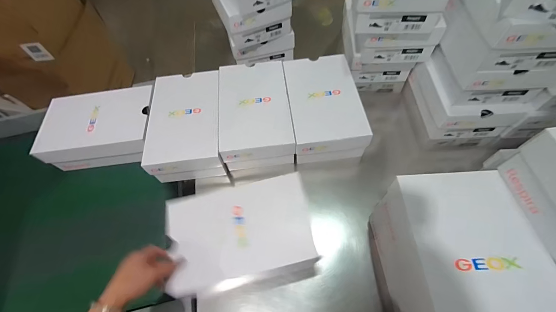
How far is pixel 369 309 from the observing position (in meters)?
0.530

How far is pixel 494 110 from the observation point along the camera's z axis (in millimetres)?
626

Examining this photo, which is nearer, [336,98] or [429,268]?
[429,268]

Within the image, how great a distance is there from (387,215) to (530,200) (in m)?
0.203

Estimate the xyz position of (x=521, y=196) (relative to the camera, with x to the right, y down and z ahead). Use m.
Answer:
(0.372, 0.062, 0.402)

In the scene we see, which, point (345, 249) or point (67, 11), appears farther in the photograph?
point (67, 11)

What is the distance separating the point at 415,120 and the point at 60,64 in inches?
65.73

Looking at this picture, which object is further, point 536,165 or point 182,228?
point 182,228

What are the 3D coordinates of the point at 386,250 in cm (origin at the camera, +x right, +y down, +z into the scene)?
(21.7, 19.1, 52.7)

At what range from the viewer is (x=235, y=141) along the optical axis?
0.640m

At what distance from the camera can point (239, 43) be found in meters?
0.775

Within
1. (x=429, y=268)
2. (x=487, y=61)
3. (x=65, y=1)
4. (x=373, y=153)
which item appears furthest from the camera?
(x=65, y=1)

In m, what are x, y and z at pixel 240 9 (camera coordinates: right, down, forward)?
(-0.096, -0.378, 0.679)

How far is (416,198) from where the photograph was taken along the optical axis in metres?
0.416

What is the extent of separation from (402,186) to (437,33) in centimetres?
45.0

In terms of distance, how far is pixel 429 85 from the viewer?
0.708m

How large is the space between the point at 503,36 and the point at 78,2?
1.839 metres

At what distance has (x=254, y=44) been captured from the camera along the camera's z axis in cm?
80.0

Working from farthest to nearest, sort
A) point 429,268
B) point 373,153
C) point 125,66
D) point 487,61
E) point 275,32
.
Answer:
point 125,66
point 373,153
point 275,32
point 487,61
point 429,268

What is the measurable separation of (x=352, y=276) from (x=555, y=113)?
618 millimetres

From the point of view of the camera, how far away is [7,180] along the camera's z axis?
0.836 meters

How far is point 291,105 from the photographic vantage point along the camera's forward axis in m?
0.680

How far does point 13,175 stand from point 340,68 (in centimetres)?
107.6
